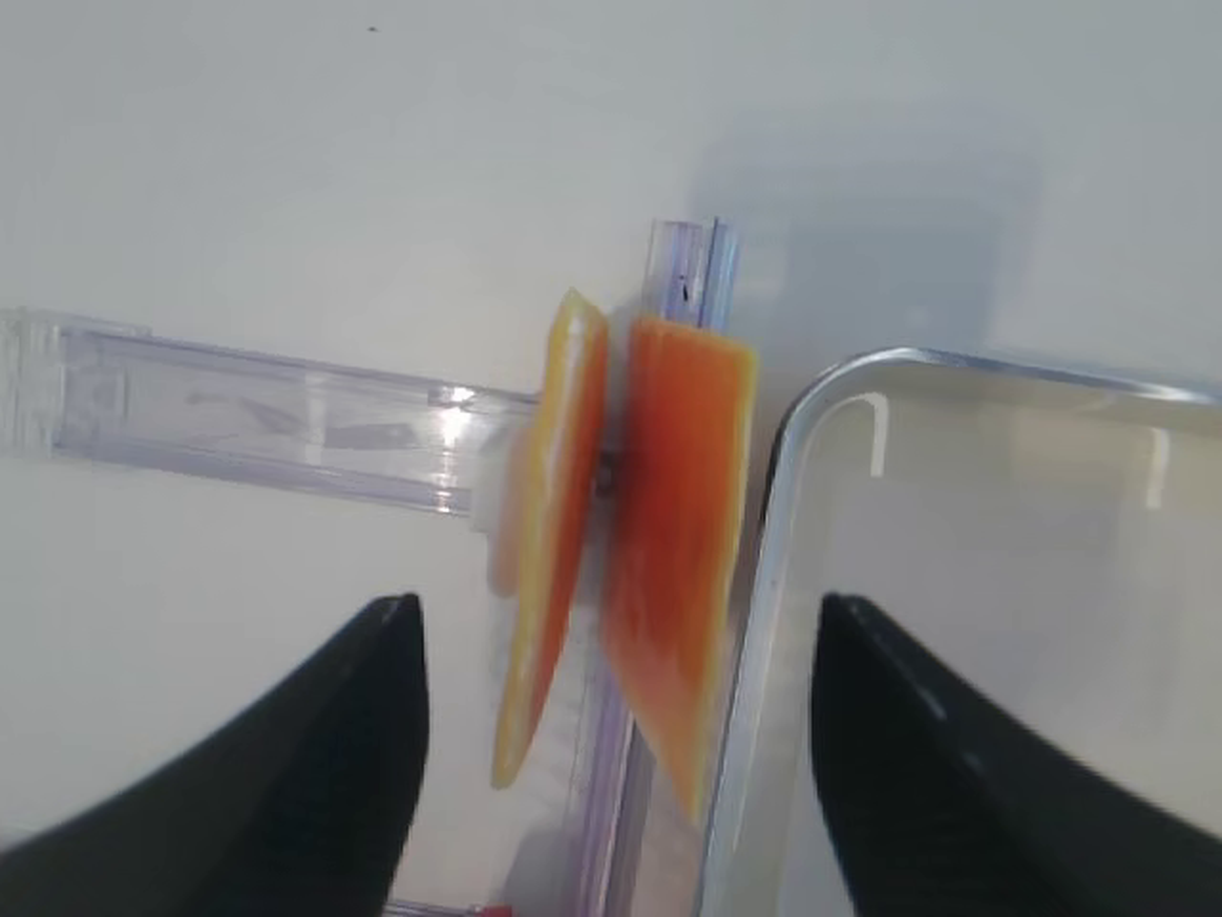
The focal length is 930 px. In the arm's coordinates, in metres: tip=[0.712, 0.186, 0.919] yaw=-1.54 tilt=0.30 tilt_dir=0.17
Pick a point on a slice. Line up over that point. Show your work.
Slice: pixel (690, 377)
Going straight down, the gripper lands at: (630, 507)
Gap right in the image: about 0.012 m
Gap up in the image: about 0.031 m
Image right, in the arm's axes = (cos(yaw), sin(yaw)) = (cos(-1.54), sin(-1.54)) = (0.031, -1.000)
Image up, in the arm's axes = (-sin(yaw), cos(yaw)) = (1.000, 0.031)
Move = gap right * image right + gap up * image up = 0.012 * (0.031, -1.000) + 0.031 * (1.000, 0.031) = (0.031, -0.011) m
New position = tip + move = (0.712, 0.186) + (0.031, -0.011) = (0.743, 0.175) m
Distance to move = sqrt(0.031^2 + (-0.011)^2) = 0.033 m
Lined up before the move (within 0.02 m)? 0.033 >= 0.02, so no
